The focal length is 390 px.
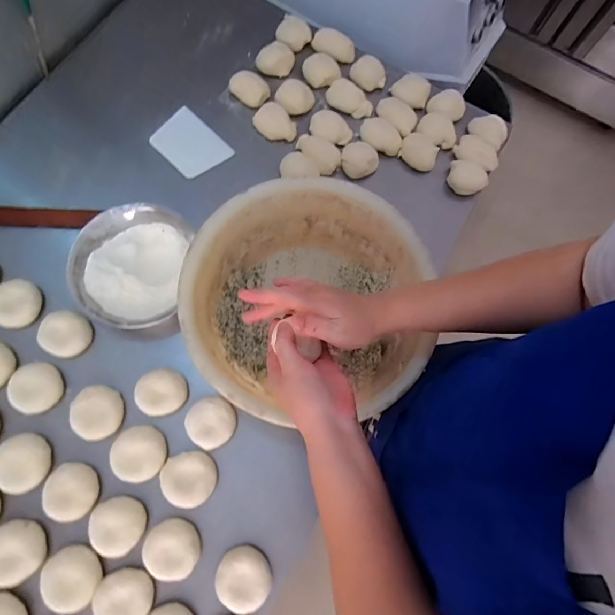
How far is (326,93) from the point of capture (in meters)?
0.730

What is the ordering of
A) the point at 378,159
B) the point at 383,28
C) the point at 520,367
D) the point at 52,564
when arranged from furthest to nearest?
the point at 383,28
the point at 378,159
the point at 52,564
the point at 520,367

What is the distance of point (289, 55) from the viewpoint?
2.390 feet

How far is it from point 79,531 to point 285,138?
2.249 feet

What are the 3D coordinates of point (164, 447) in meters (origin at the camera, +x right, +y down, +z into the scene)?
(-0.200, 0.197, 0.549)

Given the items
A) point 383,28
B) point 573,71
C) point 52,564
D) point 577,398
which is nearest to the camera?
point 577,398

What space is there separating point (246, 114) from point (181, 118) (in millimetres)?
117

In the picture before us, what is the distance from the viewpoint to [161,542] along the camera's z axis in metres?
0.498

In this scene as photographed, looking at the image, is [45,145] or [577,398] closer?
[577,398]

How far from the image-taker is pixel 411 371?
0.486 m

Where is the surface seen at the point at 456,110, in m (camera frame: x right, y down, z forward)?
(0.278, -0.365, 0.728)

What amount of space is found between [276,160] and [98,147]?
0.350m

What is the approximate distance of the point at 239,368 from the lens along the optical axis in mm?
550

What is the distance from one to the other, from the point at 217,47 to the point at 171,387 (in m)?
0.655

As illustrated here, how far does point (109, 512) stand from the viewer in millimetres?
504

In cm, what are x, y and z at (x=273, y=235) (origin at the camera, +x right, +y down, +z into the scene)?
(-5.4, -11.4, 61.8)

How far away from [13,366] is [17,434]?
0.094 meters

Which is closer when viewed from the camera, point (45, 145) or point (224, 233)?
point (224, 233)

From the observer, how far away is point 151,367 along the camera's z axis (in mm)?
598

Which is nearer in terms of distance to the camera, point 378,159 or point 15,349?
point 15,349

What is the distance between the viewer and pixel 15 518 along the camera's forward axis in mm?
511

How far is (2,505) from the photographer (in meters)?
0.514

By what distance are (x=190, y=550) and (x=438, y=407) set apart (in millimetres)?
382
